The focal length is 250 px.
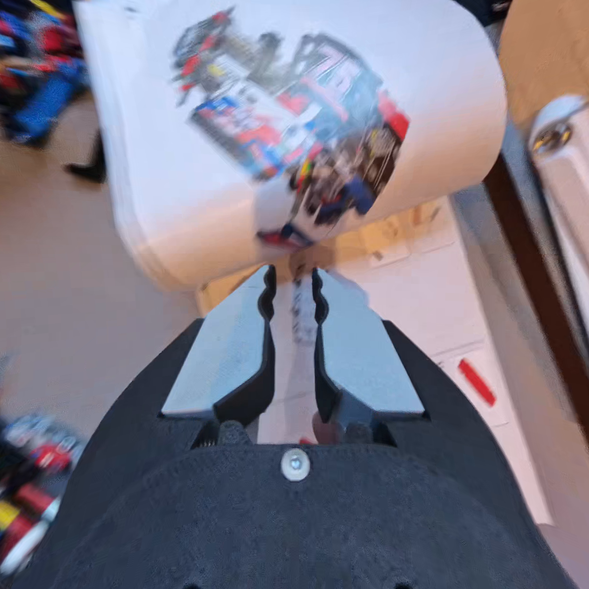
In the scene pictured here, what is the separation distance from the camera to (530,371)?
0.18 meters

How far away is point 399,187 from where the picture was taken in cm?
12.9

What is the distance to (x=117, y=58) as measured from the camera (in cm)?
15.3

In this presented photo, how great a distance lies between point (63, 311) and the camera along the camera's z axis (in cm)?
18.6

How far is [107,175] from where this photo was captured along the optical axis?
18.7 cm

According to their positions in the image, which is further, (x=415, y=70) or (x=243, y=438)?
(x=415, y=70)

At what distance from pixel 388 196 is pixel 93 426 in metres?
0.26

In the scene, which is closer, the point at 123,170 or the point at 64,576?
the point at 64,576

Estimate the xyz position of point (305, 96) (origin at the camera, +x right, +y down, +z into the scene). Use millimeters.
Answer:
(5, -103, 128)

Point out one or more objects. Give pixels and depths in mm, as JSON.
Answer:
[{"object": "partly built model", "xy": [32, 462], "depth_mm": 175}, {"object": "wooden board", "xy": [542, 47], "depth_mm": 110}, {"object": "curled-up page", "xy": [191, 190], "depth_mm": 128}]

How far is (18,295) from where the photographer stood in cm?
18.6

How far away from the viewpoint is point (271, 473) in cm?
4.8

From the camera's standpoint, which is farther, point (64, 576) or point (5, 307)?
point (5, 307)

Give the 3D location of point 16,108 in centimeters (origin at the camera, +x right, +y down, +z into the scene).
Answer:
(-20.6, -13.8, 18.3)

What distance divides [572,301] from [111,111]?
0.32 m

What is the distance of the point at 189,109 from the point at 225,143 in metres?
0.04

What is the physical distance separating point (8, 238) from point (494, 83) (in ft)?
1.06

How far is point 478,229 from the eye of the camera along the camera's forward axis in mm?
180
